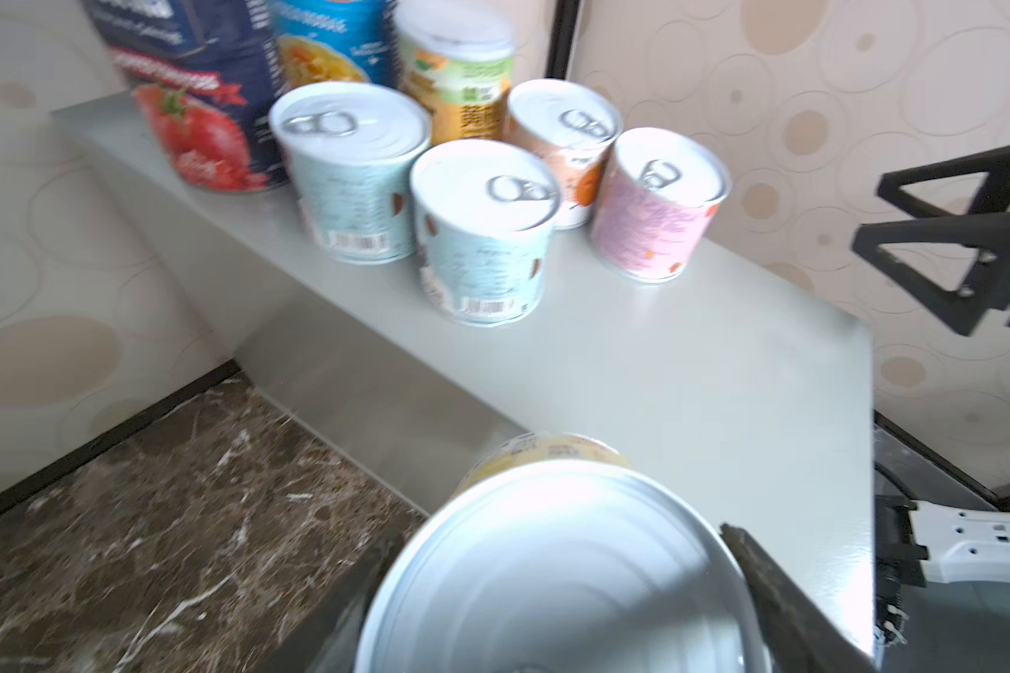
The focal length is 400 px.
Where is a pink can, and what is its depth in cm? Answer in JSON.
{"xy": [665, 187], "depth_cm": 23.2}
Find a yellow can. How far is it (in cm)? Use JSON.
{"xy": [455, 34], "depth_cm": 23.5}
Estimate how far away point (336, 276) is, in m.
0.22
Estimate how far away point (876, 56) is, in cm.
49.2
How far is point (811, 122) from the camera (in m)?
0.57
